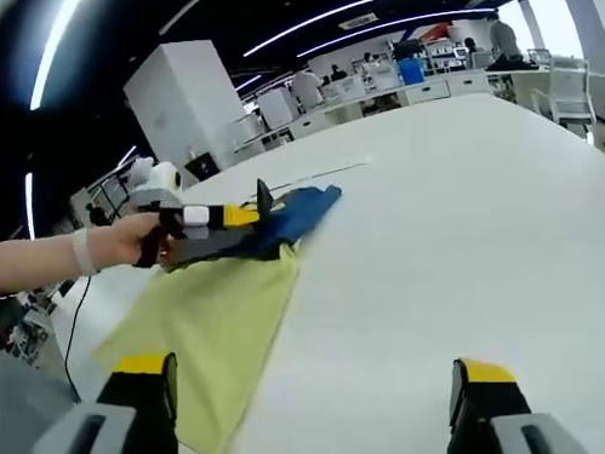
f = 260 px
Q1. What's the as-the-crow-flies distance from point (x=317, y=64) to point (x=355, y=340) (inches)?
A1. Approximately 278.8 in.

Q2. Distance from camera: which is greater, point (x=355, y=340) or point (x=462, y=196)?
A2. Point (x=462, y=196).

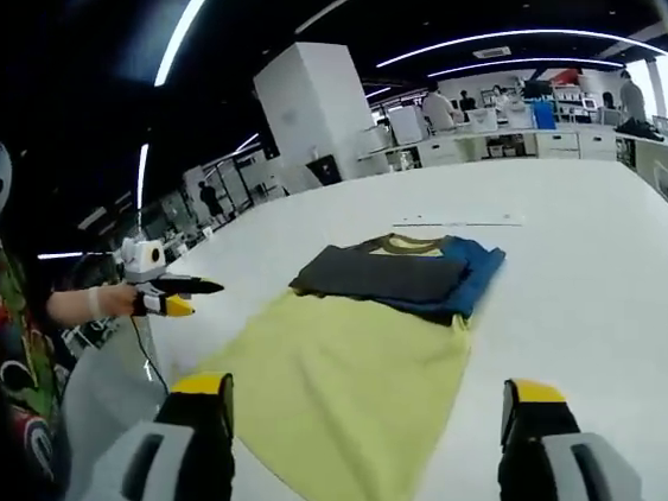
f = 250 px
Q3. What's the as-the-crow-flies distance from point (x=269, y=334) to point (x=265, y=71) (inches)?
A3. Approximately 142.3 in.

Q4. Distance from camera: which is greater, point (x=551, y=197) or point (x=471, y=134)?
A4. Point (x=471, y=134).

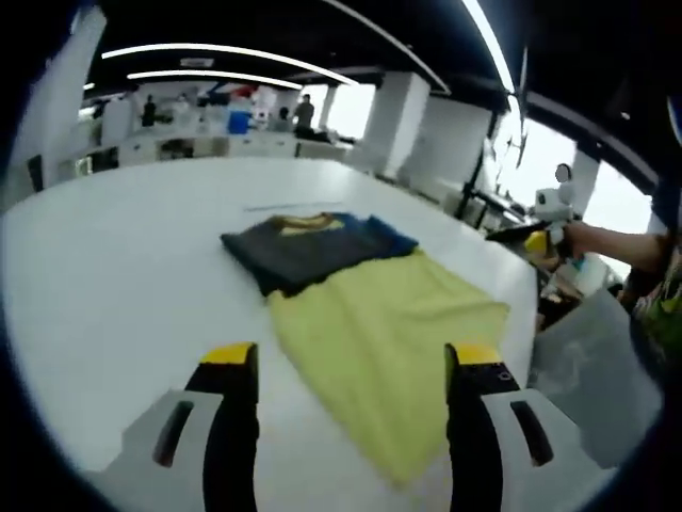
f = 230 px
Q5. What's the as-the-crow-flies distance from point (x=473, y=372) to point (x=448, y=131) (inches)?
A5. Approximately 207.2 in.

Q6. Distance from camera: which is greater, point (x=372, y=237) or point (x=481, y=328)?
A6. Point (x=372, y=237).

